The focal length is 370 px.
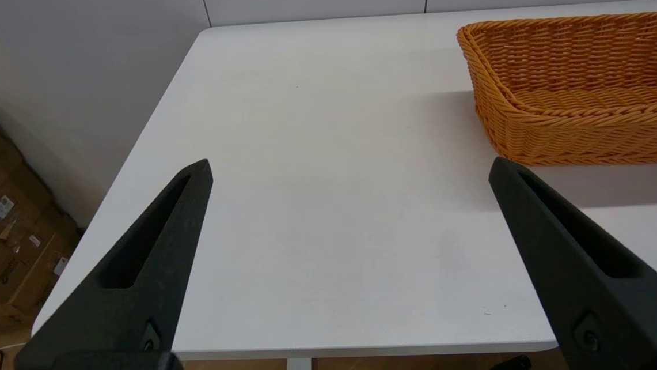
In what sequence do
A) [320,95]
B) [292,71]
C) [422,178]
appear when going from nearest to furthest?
[422,178] → [320,95] → [292,71]

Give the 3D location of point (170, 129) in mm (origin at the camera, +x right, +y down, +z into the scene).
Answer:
(-198, -69, 464)

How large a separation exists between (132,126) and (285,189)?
0.64m

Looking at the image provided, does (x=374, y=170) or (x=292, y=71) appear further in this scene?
(x=292, y=71)

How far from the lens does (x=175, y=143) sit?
443 mm

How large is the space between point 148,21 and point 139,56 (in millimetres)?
83

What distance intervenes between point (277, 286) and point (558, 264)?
0.816 ft

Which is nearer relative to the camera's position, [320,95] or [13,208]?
[320,95]

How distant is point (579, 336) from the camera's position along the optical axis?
0.261ft

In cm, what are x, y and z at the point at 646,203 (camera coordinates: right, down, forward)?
(30.3, 1.7, 34.9)

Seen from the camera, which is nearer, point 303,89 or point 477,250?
point 477,250

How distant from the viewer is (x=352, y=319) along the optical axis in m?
0.28

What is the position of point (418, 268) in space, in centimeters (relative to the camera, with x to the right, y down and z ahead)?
(7.6, 7.0, 31.3)

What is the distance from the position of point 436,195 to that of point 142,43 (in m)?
0.65

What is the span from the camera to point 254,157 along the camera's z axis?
0.42 meters

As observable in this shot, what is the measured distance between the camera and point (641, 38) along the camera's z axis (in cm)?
45.3

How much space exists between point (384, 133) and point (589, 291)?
377mm

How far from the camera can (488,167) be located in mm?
395

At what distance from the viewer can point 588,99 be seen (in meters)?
0.47

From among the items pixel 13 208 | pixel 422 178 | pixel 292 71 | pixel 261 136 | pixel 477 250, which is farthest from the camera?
pixel 13 208

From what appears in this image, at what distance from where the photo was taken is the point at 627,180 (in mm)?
371

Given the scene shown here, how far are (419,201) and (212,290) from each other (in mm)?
207

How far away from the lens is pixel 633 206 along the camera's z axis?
34.7 centimetres
